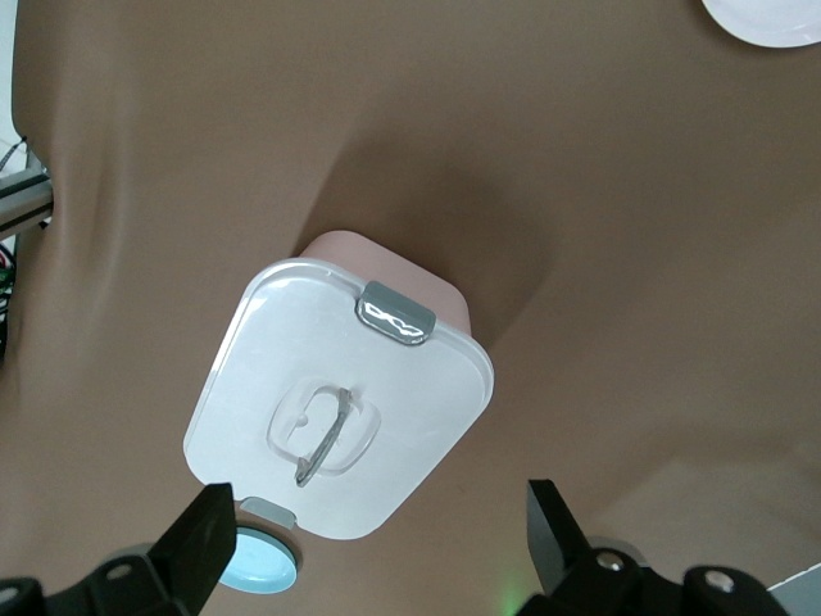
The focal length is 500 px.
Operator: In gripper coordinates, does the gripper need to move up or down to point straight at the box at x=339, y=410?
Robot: down
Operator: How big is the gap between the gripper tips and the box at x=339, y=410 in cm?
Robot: 30.6
